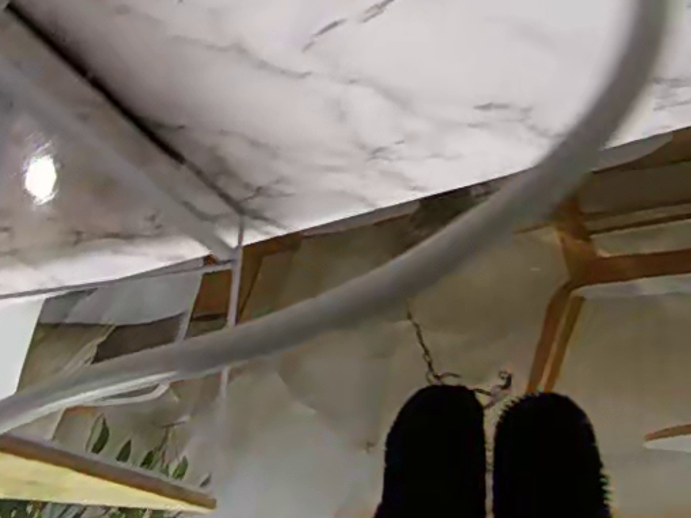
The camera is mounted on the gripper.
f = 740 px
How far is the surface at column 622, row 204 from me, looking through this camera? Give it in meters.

It's about 0.625 m away.

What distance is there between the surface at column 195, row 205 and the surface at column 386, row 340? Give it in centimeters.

approx 27.0 cm

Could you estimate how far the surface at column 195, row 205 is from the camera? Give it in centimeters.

About 44.9 cm.

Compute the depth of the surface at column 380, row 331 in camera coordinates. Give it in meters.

0.677 m from the camera.

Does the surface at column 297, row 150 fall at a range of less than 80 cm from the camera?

Yes

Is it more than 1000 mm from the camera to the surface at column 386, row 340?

No

